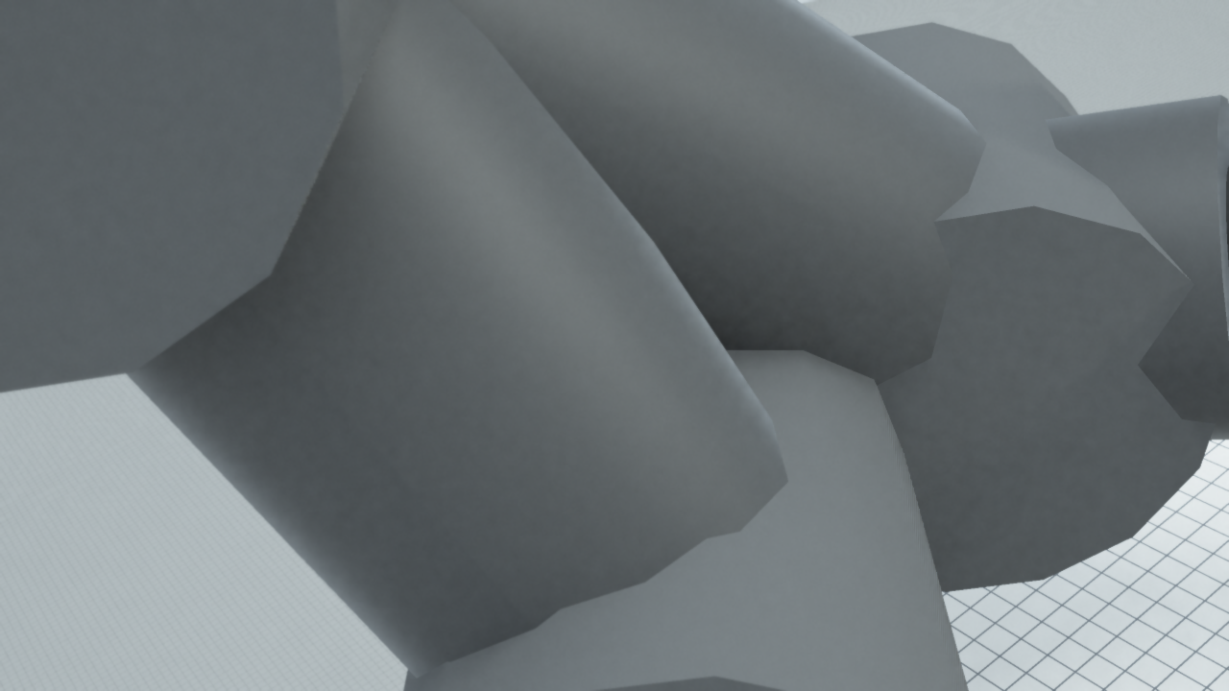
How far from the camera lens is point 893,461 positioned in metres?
0.263

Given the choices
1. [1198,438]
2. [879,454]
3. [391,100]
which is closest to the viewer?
[391,100]

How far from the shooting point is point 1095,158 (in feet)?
0.963

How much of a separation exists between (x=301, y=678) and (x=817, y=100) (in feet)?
4.207

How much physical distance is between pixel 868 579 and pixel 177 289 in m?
0.121

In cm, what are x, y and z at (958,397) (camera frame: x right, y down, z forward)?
(7.6, 1.2, 29.2)

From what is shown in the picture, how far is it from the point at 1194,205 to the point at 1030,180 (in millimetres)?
34

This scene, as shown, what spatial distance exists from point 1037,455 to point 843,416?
0.065 m

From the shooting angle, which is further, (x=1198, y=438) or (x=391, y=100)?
(x=1198, y=438)

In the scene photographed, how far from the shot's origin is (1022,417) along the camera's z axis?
29.4 cm

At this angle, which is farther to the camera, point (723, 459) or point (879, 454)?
point (879, 454)

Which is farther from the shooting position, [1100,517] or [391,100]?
[1100,517]

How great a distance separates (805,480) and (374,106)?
103 mm

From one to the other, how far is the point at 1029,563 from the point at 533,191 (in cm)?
18.4

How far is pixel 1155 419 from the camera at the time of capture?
0.294 metres

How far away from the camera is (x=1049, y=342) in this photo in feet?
0.931

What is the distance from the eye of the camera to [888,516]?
24.2 cm

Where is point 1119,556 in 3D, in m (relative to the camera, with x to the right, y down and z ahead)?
(0.160, 0.067, 0.421)

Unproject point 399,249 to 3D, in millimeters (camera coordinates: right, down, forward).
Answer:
(-29, -13, 177)

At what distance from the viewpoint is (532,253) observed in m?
0.188

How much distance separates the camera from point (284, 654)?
4.722 ft

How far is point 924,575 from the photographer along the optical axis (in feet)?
0.771

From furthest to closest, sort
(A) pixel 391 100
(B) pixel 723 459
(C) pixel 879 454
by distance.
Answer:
(C) pixel 879 454 > (B) pixel 723 459 > (A) pixel 391 100
